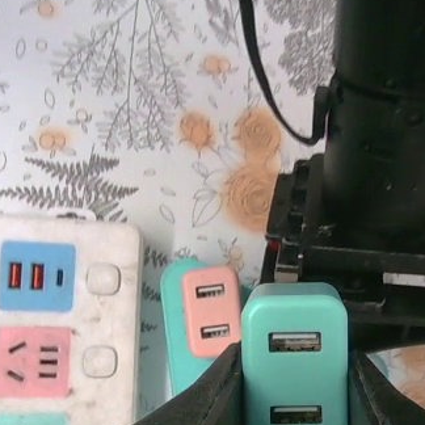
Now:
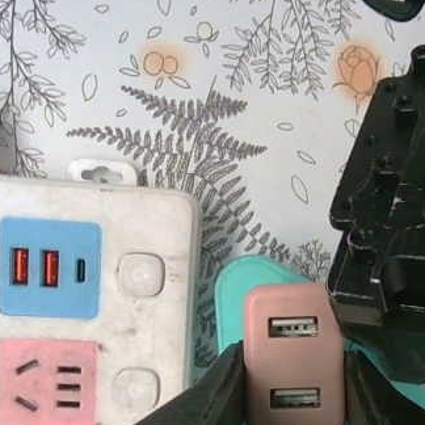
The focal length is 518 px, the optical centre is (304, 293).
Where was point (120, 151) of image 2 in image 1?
[29, 203]
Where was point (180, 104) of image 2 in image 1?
[70, 166]
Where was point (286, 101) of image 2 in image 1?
[147, 155]
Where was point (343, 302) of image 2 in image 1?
moved
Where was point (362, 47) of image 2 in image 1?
[195, 115]
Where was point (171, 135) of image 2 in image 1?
[66, 188]
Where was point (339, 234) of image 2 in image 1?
[201, 241]
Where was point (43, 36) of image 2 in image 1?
out of view
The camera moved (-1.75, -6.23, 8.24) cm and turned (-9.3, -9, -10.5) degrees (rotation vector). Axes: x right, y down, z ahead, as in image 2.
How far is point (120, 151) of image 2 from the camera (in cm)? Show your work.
Match in image 1: (29, 203)
Lens distortion: small
Corrected for the turn = (29, 203) rotated by (9.3, 9, 10.5) degrees = (143, 81)
Parallax in y = 81 − 151 = -70 px
Pixels from centre = 81 − 293 = -212 px
Depth = (focal length × move down − pixels from centre × move ahead) ÷ parallax = (518 × (-6.23) − (-212) × 8.24) ÷ (-70) = (-3227.14 − (-1746.88)) ÷ (-70) = -1480.26 ÷ (-70) = 21.1 cm
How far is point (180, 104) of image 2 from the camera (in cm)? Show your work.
Match in image 1: (70, 166)
Lens distortion: small
Corrected for the turn = (70, 166) rotated by (9.3, 9, 10.5) degrees = (185, 48)
Parallax in y = 48 − 104 = -56 px
Pixels from centre = 48 − 293 = -245 px
Depth = (focal length × move down − pixels from centre × move ahead) ÷ parallax = (518 × (-6.23) − (-245) × 8.24) ÷ (-56) = (-3227.14 − (-2018.8)) ÷ (-56) = -1208.34 ÷ (-56) = 21.6 cm
